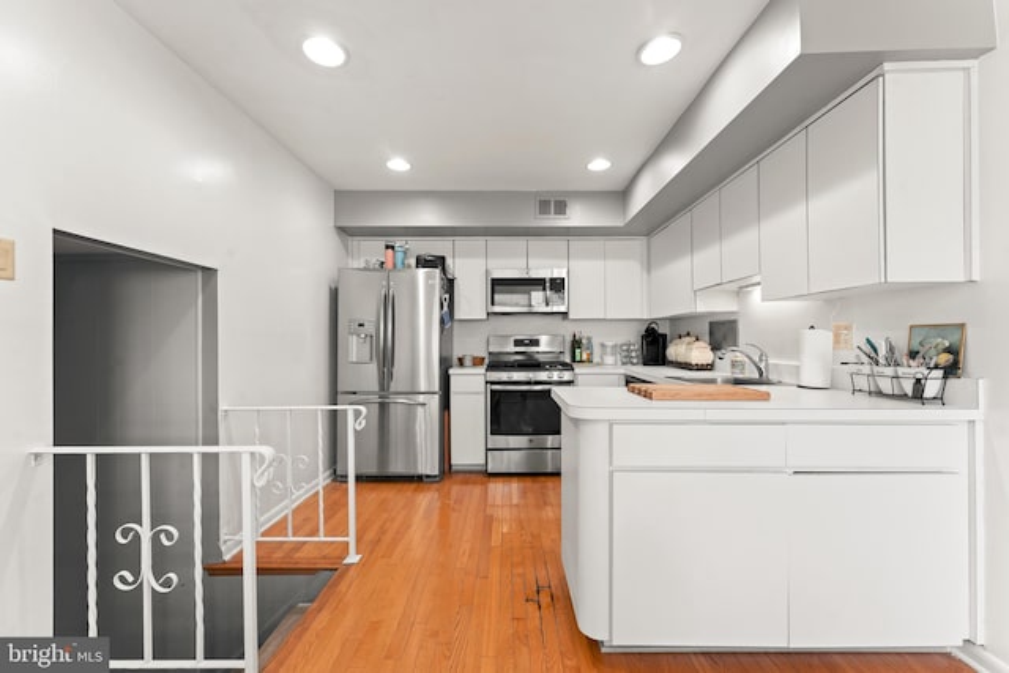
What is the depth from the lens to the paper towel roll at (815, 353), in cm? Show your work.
Edge pixels: (813, 326), (812, 388)
Physical size across the view ≈ 29.4 cm
Apparent size = sqrt((813 - 812)^2 + (388 - 326)^2) = 62 px
Focal length ≈ 510 px
Depth = focal length * physical size / apparent size = 510 * 29.4 / 62 = 241.8 cm
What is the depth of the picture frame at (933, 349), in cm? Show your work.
Edge pixels: (907, 348), (965, 348)
Physical size across the view ≈ 21.2 cm
Apparent size = 965 - 907 = 58 px
Depth = focal length * physical size / apparent size = 510 * 21.2 / 58 = 186.4 cm
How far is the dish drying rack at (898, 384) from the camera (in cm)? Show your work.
Edge pixels: (849, 379), (945, 386)
Physical size across the view ≈ 35.7 cm
Apparent size = sqrt((945 - 849)^2 + (386 - 379)^2) = 96 px
Depth = focal length * physical size / apparent size = 510 * 35.7 / 96 = 189.7 cm
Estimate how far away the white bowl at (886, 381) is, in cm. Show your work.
Edge pixels: (871, 367), (905, 394)
Physical size across the view ≈ 17.0 cm
Apparent size = sqrt((905 - 871)^2 + (394 - 367)^2) = 43 px
Depth = focal length * physical size / apparent size = 510 * 17.0 / 43 = 201.6 cm
